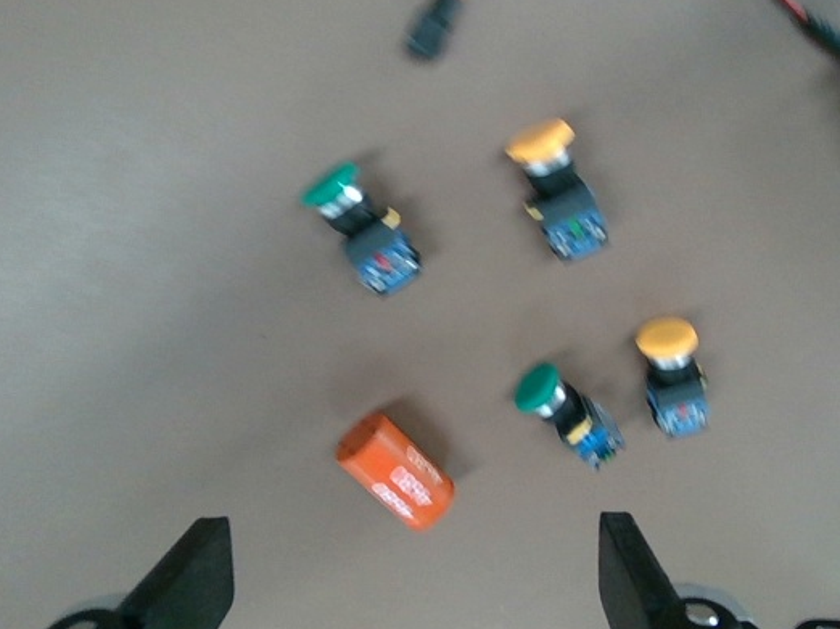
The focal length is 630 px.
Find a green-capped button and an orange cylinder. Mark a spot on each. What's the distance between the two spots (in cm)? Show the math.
Green-capped button: at (538, 386), depth ≈ 42.7 cm
Orange cylinder: at (377, 454), depth ≈ 41.7 cm
Difference across the image ≈ 11.7 cm
Depth difference = 42.7 - 41.7 = 1.0 cm
Straight-line distance = √(difference across the image² + depth difference²) = √(11.7² + 1.0²) = 11.7 cm
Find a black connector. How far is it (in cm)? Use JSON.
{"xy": [427, 37], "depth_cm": 34.8}
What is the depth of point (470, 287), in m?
0.420
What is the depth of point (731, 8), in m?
0.361
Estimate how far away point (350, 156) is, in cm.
38.2
